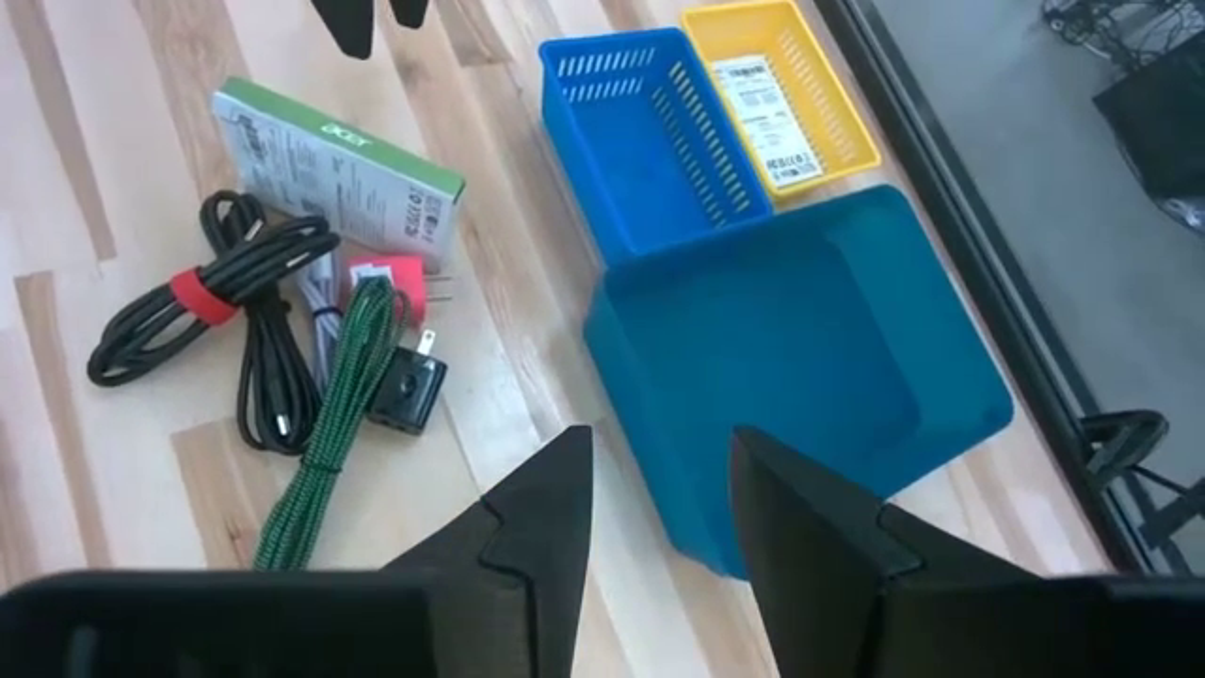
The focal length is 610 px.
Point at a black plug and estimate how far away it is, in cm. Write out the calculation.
Location: (407, 392)
Endpoints: (386, 369), (437, 390)
Size in pixels = sqrt((437 - 386)^2 + (390 - 369)^2) = 55 px
Physical size ≈ 2.8 cm
Depth = focal length * physical size / size in pixels = 610 * 2.8 / 55 = 31.1 cm
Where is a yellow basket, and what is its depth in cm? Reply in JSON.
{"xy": [750, 29], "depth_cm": 47.4}
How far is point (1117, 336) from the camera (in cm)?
200.2
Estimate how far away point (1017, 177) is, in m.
2.089
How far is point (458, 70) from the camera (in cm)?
42.3
